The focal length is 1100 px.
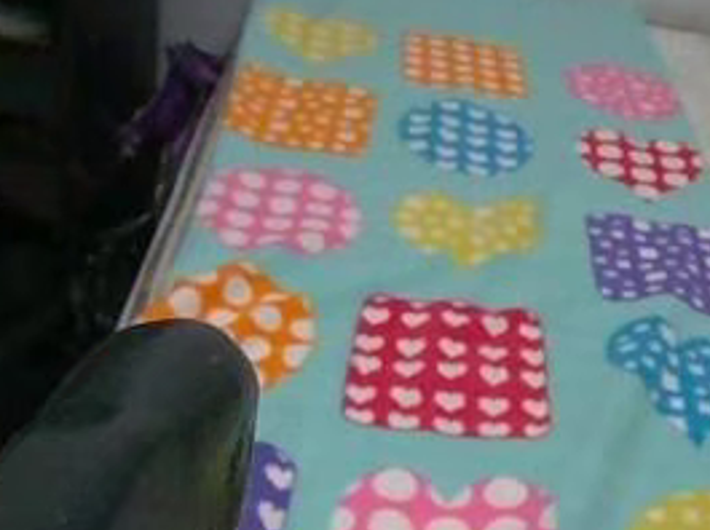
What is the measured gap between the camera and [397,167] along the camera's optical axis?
0.95 m

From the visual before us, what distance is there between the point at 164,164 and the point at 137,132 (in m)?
0.19

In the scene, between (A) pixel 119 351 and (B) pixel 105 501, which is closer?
(B) pixel 105 501

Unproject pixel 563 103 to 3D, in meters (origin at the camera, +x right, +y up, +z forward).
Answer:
(0.218, 0.169, 1.119)

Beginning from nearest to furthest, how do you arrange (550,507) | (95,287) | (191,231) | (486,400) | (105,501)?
(105,501) → (550,507) → (486,400) → (191,231) → (95,287)

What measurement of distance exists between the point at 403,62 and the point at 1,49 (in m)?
0.38

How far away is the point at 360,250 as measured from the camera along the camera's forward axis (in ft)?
2.75

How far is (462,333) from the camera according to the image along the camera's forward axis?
76.7 centimetres

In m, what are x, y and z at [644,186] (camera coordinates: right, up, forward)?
(0.271, 0.075, 0.995)

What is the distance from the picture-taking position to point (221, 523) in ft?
0.31

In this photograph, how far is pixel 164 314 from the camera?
72.5 cm

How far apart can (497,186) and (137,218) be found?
33.9cm

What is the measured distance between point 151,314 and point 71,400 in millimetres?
650

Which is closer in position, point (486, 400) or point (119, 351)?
point (119, 351)

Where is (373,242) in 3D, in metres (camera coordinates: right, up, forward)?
(0.016, 0.017, 0.849)

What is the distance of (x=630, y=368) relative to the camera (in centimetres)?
75.3

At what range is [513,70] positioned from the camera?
116.8 centimetres

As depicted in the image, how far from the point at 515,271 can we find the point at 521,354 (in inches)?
4.19

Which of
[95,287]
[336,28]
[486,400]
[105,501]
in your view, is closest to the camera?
[105,501]

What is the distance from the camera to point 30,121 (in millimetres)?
1145

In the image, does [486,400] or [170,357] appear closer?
[170,357]

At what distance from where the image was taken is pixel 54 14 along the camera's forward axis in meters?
1.08
